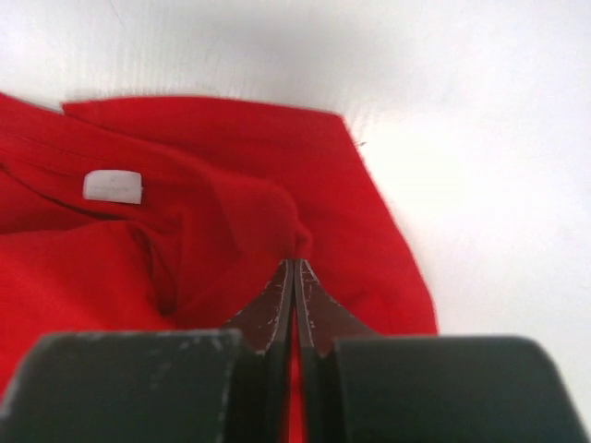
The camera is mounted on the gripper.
[request] Give the depth of the surface at (111, 35) relative to the camera. Use centimeters.
[reply] 17.2 cm
[request] Determine whether the surface at (381, 54) is positioned farther from the camera than the surface at (460, 245).
[reply] No
[request] If you measured straight from the surface at (397, 330) to the white neck label at (113, 185) with a ruler, what would you get? Use centimeters.
[reply] 17.6 cm
[request] In this picture, how far from the camera is the white neck label at (113, 185)? Use centimeters.
[reply] 18.1 cm
